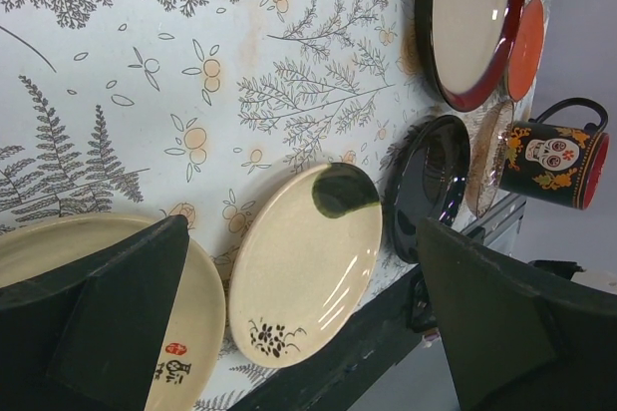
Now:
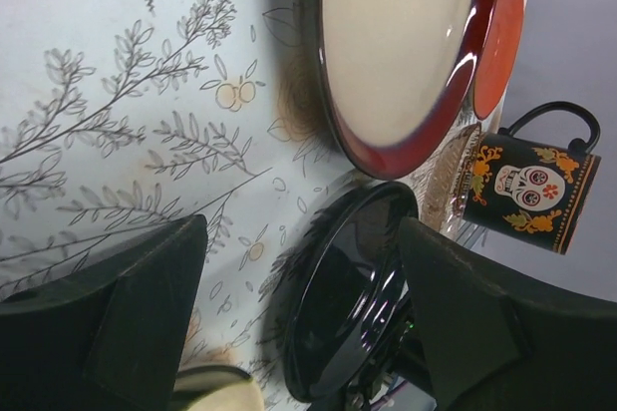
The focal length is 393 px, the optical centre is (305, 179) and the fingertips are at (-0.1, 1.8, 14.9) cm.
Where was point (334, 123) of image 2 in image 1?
[434, 64]
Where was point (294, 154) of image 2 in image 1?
[405, 81]
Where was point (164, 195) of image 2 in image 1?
[355, 77]
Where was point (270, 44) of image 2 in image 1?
[401, 15]
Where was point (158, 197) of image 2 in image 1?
[353, 77]
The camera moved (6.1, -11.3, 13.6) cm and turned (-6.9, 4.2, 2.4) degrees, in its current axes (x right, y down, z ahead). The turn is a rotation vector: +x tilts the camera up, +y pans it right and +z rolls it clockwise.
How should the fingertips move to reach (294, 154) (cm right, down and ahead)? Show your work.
Match in image 1: (405, 81)
Lens distortion: small
Corrected for the turn = (405, 81) rotated by (6.9, -4.2, -2.4) degrees = (373, 27)
Parallax in y = 27 - 154 = -127 px
Pixels from centre = 27 - 179 = -152 px
Depth = (focal length * move down - pixels from centre * move ahead) / parallax = (393 * (-11.3) - (-152) * 13.6) / (-127) = (-4440.9 - (-2067.2)) / (-127) = -2373.7 / (-127) = 18.7 cm
Right of the camera = (x - centre x) * depth / focal length = (294 - 305) * 18.7 / 393 = -0.5 cm
Down from the camera = (y - centre y) * depth / focal length = (154 - 179) * 18.7 / 393 = -1.2 cm
From the fingertips = (right, down, depth) - fingertips = (-0.5, -1.2, 18.7) - (-0.1, 1.8, 14.9) = (-0.4, -3.0, 3.8) cm
Would the fingertips close on that exact spot? no
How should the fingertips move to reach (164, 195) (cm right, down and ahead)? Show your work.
Match in image 1: (355, 77)
Lens distortion: small
Corrected for the turn = (355, 77) rotated by (6.9, -4.2, -2.4) degrees = (322, 24)
Parallax in y = 24 - 195 = -171 px
Pixels from centre = 24 - 179 = -155 px
Depth = (focal length * move down - pixels from centre * move ahead) / parallax = (393 * (-11.3) - (-155) * 13.6) / (-171) = (-4440.9 - (-2108)) / (-171) = -2332.9 / (-171) = 13.6 cm
Right of the camera = (x - centre x) * depth / focal length = (164 - 305) * 13.6 / 393 = -4.9 cm
Down from the camera = (y - centre y) * depth / focal length = (195 - 179) * 13.6 / 393 = 0.6 cm
From the fingertips = (right, down, depth) - fingertips = (-4.9, 0.6, 13.6) - (-0.1, 1.8, 14.9) = (-4.8, -1.2, -1.3) cm
Would the fingertips close on that exact spot? no
